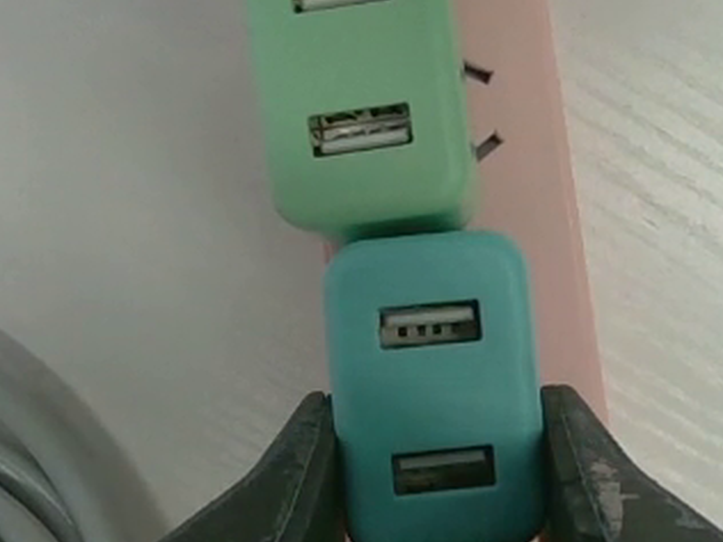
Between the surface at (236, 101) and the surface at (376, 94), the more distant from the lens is the surface at (236, 101).
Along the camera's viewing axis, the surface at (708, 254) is 18.8 cm out.
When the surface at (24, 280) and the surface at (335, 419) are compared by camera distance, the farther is the surface at (24, 280).
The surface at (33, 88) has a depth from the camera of 20.2 cm.
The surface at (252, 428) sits 19.7 cm from the camera.
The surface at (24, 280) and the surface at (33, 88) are 3.8 cm apart.
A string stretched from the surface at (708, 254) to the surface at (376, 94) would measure 9.7 cm.
